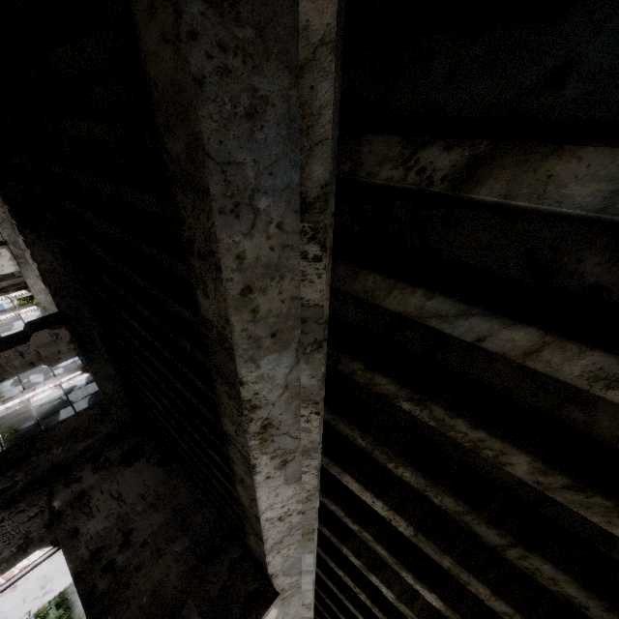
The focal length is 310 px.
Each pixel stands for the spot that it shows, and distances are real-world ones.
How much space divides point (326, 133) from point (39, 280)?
12.9m

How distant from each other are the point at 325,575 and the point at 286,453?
8.33 ft

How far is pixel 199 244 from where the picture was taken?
116cm

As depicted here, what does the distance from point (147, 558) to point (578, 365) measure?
742 cm

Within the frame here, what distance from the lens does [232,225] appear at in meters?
1.06

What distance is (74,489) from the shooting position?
6637 millimetres

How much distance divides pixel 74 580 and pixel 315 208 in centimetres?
775

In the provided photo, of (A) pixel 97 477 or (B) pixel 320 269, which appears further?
(A) pixel 97 477

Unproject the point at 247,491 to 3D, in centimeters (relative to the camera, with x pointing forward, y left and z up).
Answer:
(207, 42, -122)

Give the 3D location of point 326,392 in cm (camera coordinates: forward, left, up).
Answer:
(212, -12, -57)

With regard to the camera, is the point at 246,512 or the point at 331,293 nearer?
the point at 331,293

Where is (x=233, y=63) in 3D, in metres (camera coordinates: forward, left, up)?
(0.85, 0.21, 0.68)

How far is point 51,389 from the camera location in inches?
363

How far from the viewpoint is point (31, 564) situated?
570 cm

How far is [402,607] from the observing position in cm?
243

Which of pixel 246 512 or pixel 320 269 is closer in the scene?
pixel 320 269

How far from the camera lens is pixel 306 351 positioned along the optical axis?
151 centimetres

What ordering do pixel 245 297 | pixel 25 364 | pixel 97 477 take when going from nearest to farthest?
pixel 245 297 < pixel 25 364 < pixel 97 477

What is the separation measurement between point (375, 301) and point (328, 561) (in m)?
3.11

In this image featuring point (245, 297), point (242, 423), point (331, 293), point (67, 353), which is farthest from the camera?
point (67, 353)

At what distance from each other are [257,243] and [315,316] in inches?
17.3

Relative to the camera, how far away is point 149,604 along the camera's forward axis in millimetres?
5109

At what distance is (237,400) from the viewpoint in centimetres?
153
